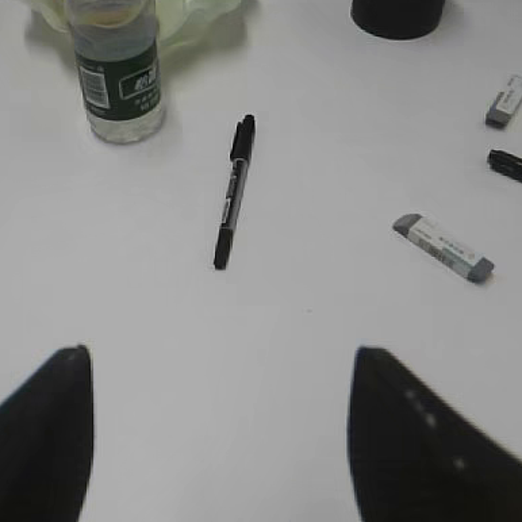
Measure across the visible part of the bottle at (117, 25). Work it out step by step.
True size ~ 5.7 cm
Opposite edges: (71, 35), (155, 17)
Apparent size = sqrt((155 - 71)**2 + (35 - 17)**2) = 86 px
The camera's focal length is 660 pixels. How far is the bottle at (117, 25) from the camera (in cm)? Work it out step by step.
Depth = focal length * true size / apparent size = 660 * 5.7 / 86 = 43.7 cm
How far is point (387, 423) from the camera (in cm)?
9.7
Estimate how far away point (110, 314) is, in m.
0.406
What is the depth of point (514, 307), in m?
0.398
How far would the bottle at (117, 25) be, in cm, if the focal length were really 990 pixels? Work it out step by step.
Depth = focal length * true size / apparent size = 990 * 5.7 / 86 = 65.6 cm
